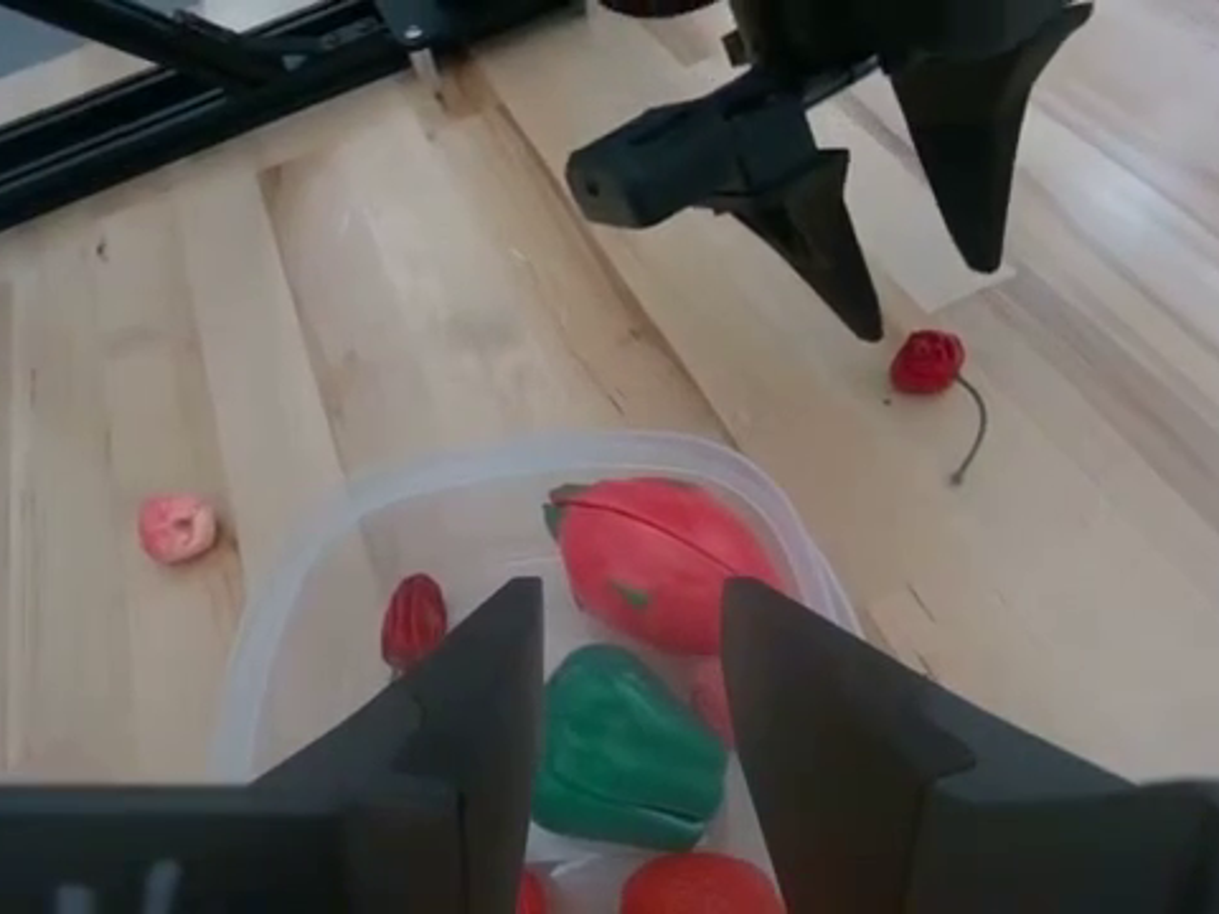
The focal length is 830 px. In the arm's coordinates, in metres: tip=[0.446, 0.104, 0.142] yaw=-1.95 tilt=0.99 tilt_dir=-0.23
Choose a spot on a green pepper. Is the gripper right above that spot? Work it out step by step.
Green pepper: pixel (636, 760)
Going straight down, the gripper lands at: (714, 799)
Offset right in the picture ≈ -0.017 m
Offset up in the picture ≈ 0.007 m
Picture right, in the arm's axes = (cos(yaw), sin(yaw)) = (cos(-1.95), sin(-1.95)) = (-0.370, -0.929)
Picture up, in the arm's axes = (-sin(yaw), cos(yaw)) = (0.929, -0.370)
Move = offset right * picture right + offset up * picture up = -0.017 * (-0.370, -0.929) + 0.007 * (0.929, -0.370) = (0.013, 0.013) m
Target = tip + move = (0.446, 0.104) + (0.013, 0.013) = (0.459, 0.117) m
Length of the move = sqrt(0.013^2 + 0.013^2) = 0.018 m
Lined up (within 0.02 m)? 0.018 < 0.02, so yes
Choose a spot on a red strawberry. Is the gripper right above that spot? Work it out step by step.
Red strawberry: pixel (727, 877)
Going straight down, the gripper lands at: (714, 799)
Offset right in the picture ≈ 0.001 m
Offset up in the picture ≈ -0.017 m
Picture right, in the arm's axes = (cos(yaw), sin(yaw)) = (cos(-1.95), sin(-1.95)) = (-0.370, -0.929)
Picture up, in the arm's axes = (-sin(yaw), cos(yaw)) = (0.929, -0.370)
Move = offset right * picture right + offset up * picture up = 0.001 * (-0.370, -0.929) + (-0.017) * (0.929, -0.370) = (-0.016, 0.005) m
Target = tip + move = (0.446, 0.104) + (-0.016, 0.005) = (0.430, 0.109) m
Length of the move = sqrt((-0.016)^2 + 0.005^2) = 0.017 m
Lined up (within 0.02 m)? 0.017 < 0.02, so yes
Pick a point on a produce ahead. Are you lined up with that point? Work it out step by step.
Produce ahead: pixel (653, 542)
Going straight down, the gripper lands at: (714, 799)
Offset right in the picture ≈ -0.009 m
Offset up in the picture ≈ 0.063 m
Picture right, in the arm's axes = (cos(yaw), sin(yaw)) = (cos(-1.95), sin(-1.95)) = (-0.370, -0.929)
Picture up, in the arm's axes = (-sin(yaw), cos(yaw)) = (0.929, -0.370)
Move = offset right * picture right + offset up * picture up = -0.009 * (-0.370, -0.929) + 0.063 * (0.929, -0.370) = (0.062, -0.015) m
Target = tip + move = (0.446, 0.104) + (0.062, -0.015) = (0.508, 0.089) m
Length of the move = sqrt(0.062^2 + (-0.015)^2) = 0.064 m
Lined up (within 0.02 m)? 0.064 >= 0.02, so no
